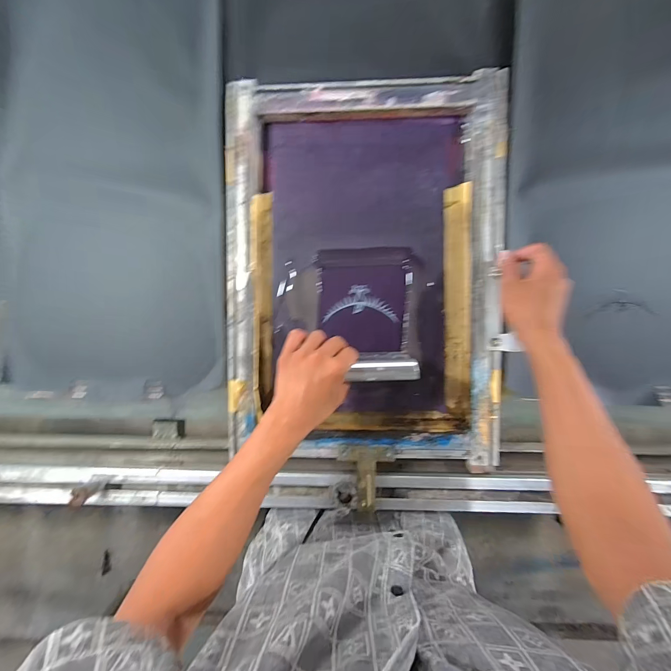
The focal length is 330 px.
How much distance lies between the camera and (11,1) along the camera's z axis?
524mm

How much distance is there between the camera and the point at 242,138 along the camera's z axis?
493mm

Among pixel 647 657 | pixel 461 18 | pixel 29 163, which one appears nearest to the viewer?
pixel 647 657

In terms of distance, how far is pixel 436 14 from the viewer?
45.5cm

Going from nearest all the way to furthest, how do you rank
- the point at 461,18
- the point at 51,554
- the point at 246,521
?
the point at 246,521 < the point at 461,18 < the point at 51,554

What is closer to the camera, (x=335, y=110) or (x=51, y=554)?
(x=335, y=110)

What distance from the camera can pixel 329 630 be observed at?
258mm

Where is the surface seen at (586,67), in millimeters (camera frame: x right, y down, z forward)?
(376, -401, 499)

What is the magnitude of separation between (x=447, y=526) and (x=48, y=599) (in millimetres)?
1831

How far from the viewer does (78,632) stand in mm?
236

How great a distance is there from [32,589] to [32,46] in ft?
6.419

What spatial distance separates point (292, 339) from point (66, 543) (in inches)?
68.55

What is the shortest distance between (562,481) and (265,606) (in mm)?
312

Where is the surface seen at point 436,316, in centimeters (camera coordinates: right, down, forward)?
(15.5, -2.8, 50.6)

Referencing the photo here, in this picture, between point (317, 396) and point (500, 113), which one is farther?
point (500, 113)

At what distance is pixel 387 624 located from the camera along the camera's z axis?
0.261 m

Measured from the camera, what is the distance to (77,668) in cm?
21.6

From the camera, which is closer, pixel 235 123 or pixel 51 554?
pixel 235 123

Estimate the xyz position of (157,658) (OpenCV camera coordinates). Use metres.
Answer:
(-0.122, 0.221, 0.223)

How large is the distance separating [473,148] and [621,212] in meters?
0.281

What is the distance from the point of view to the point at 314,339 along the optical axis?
415 mm

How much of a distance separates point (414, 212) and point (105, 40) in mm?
563

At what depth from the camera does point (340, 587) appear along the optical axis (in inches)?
11.16
